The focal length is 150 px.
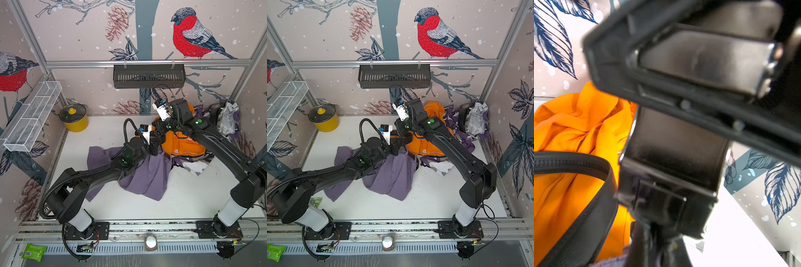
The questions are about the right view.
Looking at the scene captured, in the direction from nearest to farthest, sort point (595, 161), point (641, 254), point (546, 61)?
1. point (641, 254)
2. point (595, 161)
3. point (546, 61)

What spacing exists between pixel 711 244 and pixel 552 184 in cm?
37.7

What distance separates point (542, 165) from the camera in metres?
0.229

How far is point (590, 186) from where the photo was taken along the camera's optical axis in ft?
0.818

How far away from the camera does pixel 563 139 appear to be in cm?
28.3

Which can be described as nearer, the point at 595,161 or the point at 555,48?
the point at 595,161

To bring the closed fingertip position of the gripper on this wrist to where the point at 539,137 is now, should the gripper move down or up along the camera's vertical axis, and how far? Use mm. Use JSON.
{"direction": "up", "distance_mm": 42}

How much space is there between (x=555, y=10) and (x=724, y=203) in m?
0.685

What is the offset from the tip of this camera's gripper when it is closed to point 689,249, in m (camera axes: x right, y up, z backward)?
(0.053, -0.184, -0.237)

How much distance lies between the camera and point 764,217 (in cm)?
58.3

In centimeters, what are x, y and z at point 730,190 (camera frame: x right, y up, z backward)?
(25.8, -21.9, -64.8)

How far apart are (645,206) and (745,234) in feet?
1.769

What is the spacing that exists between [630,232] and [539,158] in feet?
0.641

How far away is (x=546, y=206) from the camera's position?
0.217 metres

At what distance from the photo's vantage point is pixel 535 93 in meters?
0.392

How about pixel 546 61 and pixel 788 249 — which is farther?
pixel 788 249

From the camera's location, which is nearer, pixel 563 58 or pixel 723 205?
pixel 563 58

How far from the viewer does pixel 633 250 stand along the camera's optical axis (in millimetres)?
64

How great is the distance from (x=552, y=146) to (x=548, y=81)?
248mm

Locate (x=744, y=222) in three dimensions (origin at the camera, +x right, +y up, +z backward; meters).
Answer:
(0.250, -0.272, -0.517)

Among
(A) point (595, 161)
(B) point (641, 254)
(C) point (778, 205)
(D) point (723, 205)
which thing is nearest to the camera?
(B) point (641, 254)

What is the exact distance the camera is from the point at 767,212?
0.572 metres

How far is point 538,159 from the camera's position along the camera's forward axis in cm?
22.6

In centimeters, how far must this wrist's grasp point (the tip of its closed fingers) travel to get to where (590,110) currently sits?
35.1

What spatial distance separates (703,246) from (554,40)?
0.585 metres

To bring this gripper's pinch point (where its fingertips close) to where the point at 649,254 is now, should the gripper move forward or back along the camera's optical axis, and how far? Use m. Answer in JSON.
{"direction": "back", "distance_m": 0.030}

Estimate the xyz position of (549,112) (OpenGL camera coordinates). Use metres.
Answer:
(-0.271, 0.045, -0.322)
